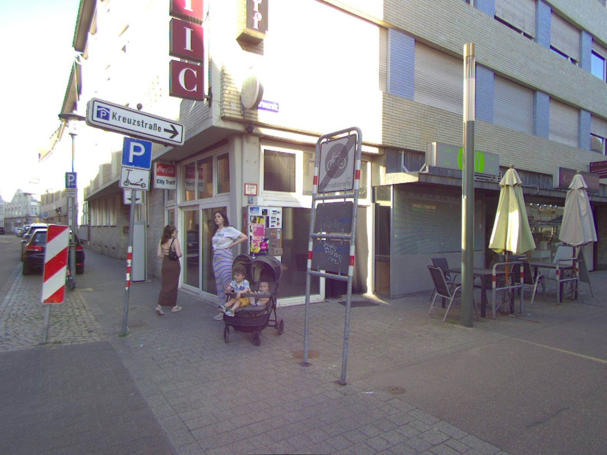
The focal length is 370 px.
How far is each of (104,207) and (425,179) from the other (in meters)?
18.2

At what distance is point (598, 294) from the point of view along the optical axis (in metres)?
9.16

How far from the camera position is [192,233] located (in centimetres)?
866

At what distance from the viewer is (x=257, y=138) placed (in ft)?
22.2

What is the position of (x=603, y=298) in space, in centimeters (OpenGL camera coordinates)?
(675, -155, -869)

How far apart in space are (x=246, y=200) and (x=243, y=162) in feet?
2.09

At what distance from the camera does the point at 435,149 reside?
807 cm

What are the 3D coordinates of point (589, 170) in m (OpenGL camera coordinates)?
(10.52, 2.02, -14.17)

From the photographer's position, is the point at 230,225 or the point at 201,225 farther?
the point at 201,225

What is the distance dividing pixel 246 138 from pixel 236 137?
6.7 inches

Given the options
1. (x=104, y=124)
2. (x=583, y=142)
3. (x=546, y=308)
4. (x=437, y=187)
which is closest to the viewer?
(x=104, y=124)

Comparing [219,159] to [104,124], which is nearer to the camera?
[104,124]

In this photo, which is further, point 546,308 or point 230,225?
point 546,308

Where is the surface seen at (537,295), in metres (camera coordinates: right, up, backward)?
(5.40, -1.51, -8.87)

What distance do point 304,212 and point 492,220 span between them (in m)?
4.42

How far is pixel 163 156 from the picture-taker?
8835 millimetres

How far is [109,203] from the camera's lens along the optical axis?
18.7 metres

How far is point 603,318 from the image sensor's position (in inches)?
264

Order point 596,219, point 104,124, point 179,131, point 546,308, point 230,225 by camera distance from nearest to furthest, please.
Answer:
point 104,124
point 179,131
point 230,225
point 546,308
point 596,219

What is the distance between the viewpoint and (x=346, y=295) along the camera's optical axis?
26.4 feet

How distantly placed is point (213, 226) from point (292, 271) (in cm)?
225

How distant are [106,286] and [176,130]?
5.63m

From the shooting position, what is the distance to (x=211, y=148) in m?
7.67
